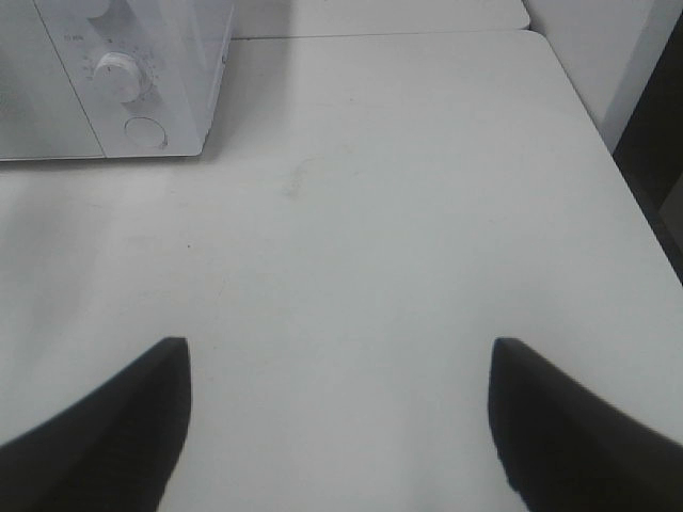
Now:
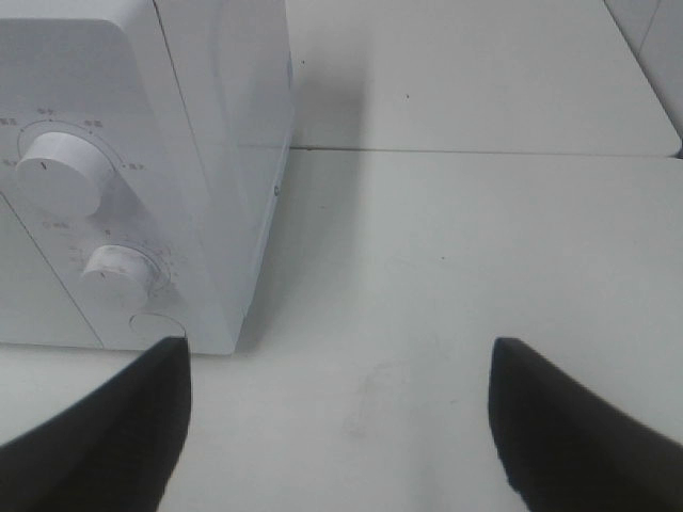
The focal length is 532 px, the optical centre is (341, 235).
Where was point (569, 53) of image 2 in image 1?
out of view
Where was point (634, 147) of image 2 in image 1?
[496, 24]
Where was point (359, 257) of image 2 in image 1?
[290, 103]
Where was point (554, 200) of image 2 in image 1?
[434, 60]
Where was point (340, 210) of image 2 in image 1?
[275, 76]
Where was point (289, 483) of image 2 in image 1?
[247, 221]
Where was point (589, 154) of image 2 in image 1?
[463, 31]
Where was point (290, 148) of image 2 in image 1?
[233, 39]
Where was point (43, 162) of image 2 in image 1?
out of view
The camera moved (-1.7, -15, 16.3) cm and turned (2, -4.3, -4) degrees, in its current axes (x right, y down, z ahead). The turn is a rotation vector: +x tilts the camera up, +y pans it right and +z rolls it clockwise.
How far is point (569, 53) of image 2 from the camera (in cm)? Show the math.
Same point in image 1: out of view, so can't triangulate
Estimated depth ≈ 66.6 cm
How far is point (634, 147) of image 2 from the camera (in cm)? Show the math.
Same point in image 1: (496, 24)
Lens distortion: small
Corrected for the turn = (496, 24) rotated by (-2, 4.3, 4) degrees = (552, 53)
Disparity in y = 53 - 147 = -94 px
Pixels from centre = 53 - 235 = -182 px
Depth = (focal length · move down - pixels from centre · move ahead) / disparity = (532 · (-15) - (-182) · 16.3) / (-94) = (-7980 - (-2966.6)) / (-94) = -5013.4 / (-94) = 53.3 cm
